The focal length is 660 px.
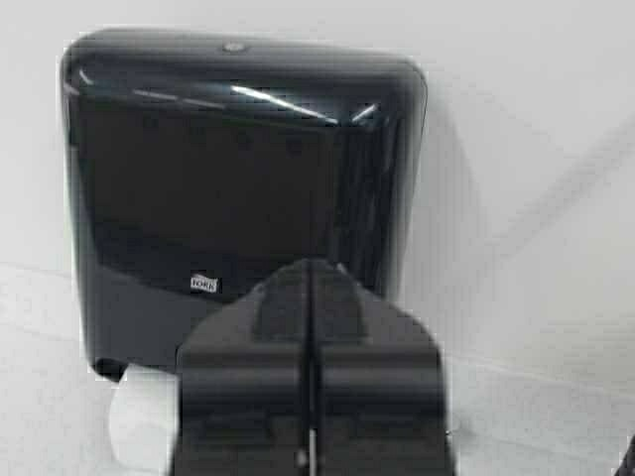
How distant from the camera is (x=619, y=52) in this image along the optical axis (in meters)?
0.57

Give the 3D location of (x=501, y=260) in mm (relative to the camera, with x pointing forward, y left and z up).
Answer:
(681, -188, -4)

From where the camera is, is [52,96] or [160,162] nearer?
[160,162]

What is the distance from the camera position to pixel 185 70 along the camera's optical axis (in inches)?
20.03

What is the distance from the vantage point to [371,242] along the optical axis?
537 millimetres

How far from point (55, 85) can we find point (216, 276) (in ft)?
1.08

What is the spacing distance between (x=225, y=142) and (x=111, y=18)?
0.868 ft

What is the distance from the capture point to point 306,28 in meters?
0.63

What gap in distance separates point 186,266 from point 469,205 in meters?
0.29

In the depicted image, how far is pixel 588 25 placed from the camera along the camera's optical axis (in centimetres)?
57.1

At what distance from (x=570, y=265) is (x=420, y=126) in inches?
9.45

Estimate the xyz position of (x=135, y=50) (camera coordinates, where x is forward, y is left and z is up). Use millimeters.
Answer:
(527, 148, 166)

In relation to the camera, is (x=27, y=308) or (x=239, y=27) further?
(x=27, y=308)

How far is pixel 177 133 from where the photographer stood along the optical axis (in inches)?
20.15

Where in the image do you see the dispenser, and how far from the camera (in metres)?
(239, 188), 0.515 metres

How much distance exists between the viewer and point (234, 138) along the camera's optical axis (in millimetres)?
500

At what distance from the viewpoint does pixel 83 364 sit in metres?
0.83

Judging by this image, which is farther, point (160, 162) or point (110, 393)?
point (110, 393)
